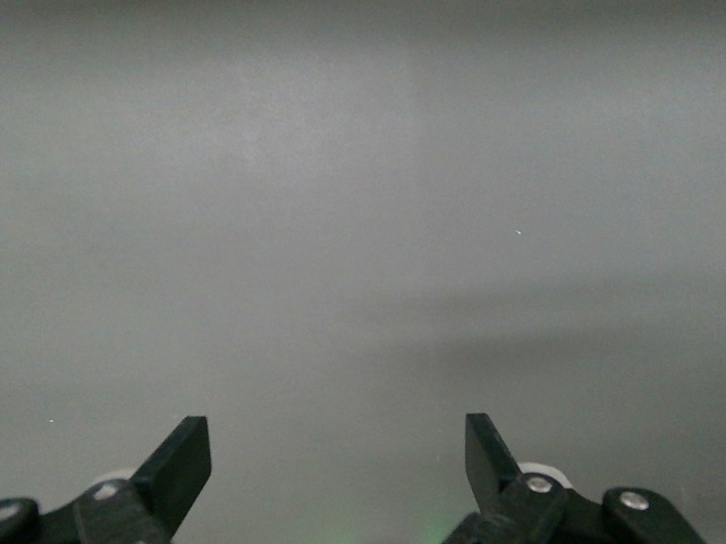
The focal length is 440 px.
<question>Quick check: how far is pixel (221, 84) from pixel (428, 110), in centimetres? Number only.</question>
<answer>26.3</answer>
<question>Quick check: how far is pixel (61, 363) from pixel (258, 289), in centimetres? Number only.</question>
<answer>31.0</answer>
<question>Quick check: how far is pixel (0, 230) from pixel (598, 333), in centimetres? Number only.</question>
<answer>82.7</answer>
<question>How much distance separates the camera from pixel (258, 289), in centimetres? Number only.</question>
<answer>59.9</answer>
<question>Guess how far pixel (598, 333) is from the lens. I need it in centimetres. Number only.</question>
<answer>59.8</answer>
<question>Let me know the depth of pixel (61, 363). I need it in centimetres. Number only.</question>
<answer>62.6</answer>
